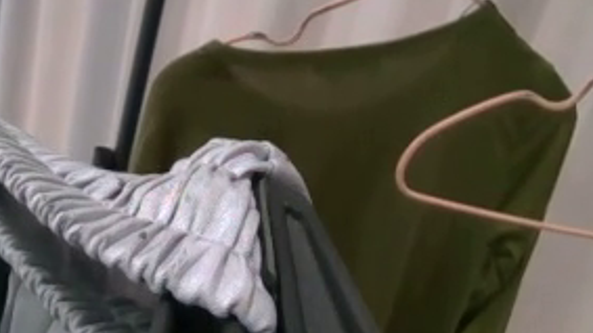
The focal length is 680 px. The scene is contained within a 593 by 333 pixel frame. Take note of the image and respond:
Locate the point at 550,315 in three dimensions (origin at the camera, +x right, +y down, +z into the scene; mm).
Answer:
(423, 255, 1209)

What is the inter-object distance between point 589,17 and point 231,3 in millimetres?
714

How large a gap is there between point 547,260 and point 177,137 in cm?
81.2

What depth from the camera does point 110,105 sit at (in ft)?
5.587

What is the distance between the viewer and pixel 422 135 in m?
0.633

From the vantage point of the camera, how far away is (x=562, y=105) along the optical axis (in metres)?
0.661

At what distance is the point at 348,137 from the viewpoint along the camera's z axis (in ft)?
2.044

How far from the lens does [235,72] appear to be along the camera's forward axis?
58.6 centimetres

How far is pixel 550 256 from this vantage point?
46.74 inches

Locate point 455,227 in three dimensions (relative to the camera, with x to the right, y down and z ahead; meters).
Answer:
(0.149, 0.060, 0.680)

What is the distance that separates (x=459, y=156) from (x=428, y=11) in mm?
679

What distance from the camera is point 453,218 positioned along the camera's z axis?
0.676m

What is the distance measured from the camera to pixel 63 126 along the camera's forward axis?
5.965ft

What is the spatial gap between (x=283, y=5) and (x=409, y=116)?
852 mm

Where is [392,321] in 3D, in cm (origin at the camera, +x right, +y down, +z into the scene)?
(9.3, 15.5, 68.8)

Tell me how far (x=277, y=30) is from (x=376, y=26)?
0.208 m

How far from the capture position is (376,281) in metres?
0.666
